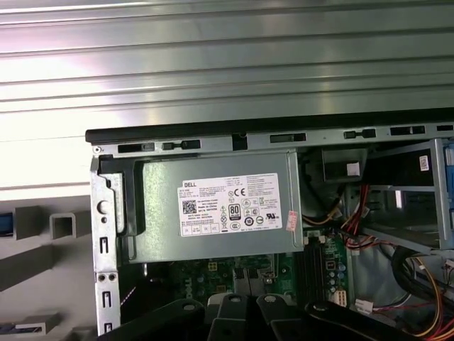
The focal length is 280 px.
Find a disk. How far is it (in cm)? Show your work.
Position in the image: (3, 224)
Opposite edges: (7, 213), (7, 236)
Span in pixels = 236 - 213 = 23 px
Physical span: about 2.7 cm
Distance from the camera = focal length * physical span / span in pixels = 280 * 2.7 / 23 = 32.9 cm
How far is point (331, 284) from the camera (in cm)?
34.6
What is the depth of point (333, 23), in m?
0.386
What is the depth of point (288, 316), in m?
0.101
